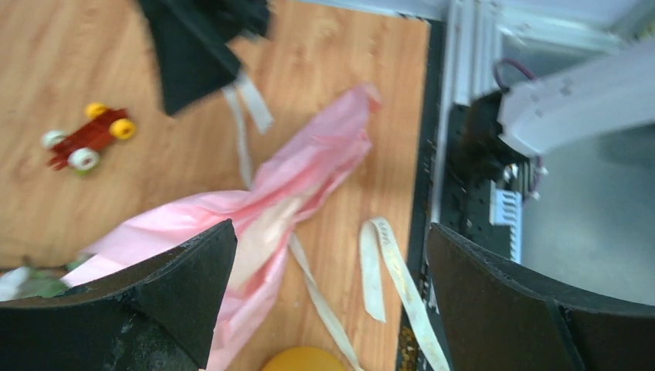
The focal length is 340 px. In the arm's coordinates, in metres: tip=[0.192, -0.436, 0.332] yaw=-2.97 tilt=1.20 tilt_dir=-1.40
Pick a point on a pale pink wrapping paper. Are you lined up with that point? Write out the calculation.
Pale pink wrapping paper: at (312, 164)
Going straight down, the gripper lands at: (328, 272)
Offset right in the picture ≈ -0.022 m
Offset up in the picture ≈ 0.132 m
Picture right, in the arm's axes = (cos(yaw), sin(yaw)) = (cos(-2.97), sin(-2.97)) = (-0.985, -0.171)
Picture up, in the arm's axes = (-sin(yaw), cos(yaw)) = (0.171, -0.985)
Move = offset right × picture right + offset up × picture up = -0.022 × (-0.985, -0.171) + 0.132 × (0.171, -0.985) = (0.044, -0.126) m
Goal = tip + move = (0.192, -0.436) + (0.044, -0.126) = (0.236, -0.562) m
Length of the move = √(0.044² + (-0.126)²) = 0.133 m
Lined up (within 0.02 m)? 0.133 ≥ 0.02, so no
